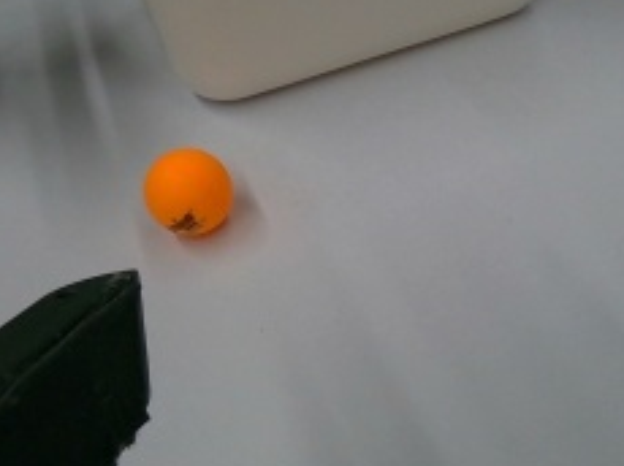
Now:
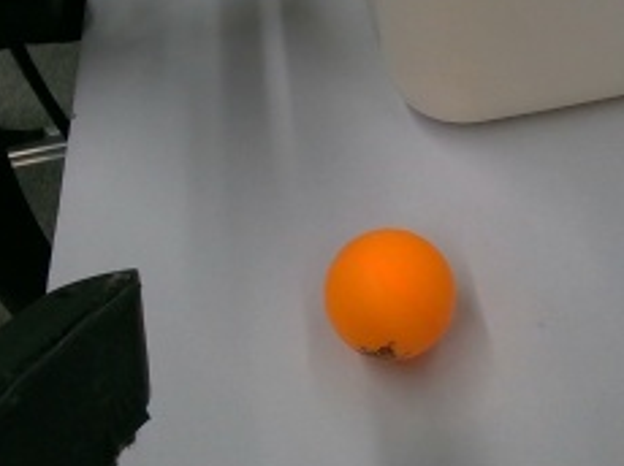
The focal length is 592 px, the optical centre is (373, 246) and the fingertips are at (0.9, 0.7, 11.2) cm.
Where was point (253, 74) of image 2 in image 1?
[77, 96]
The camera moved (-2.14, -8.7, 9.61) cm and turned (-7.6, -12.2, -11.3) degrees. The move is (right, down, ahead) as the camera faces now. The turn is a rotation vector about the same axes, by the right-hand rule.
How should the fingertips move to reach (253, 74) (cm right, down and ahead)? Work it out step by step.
In image 1: (77, 96)
Lens distortion: small
With the camera's turn undone = (77, 96) rotated by (7.6, 12.2, 11.3) degrees = (251, -19)
Shift in y = -19 − 74 = -93 px
Pixels from centre = -19 − 246 = -265 px
Depth = (focal length × move down − pixels from centre × move ahead) / shift = (592 × (-8.7) − (-265) × 9.61) / (-93) = (-5150.4 − (-2546.65)) / (-93) = -2603.75 / (-93) = 28.0 cm
Right of the camera = (x − centre x) × depth / focal length = (253 − 373) × 28.0 / 592 = -5.7 cm
Down from the camera = (y − centre y) × depth / focal length = (74 − 246) × 28.0 / 592 = -8.1 cm
From the fingertips = (right, down, depth) − fingertips = (-5.7, -8.1, 28.0) − (0.9, 0.7, 11.2) = (-6.6, -8.8, 16.8) cm
Would closing now pinch that exact spot? no
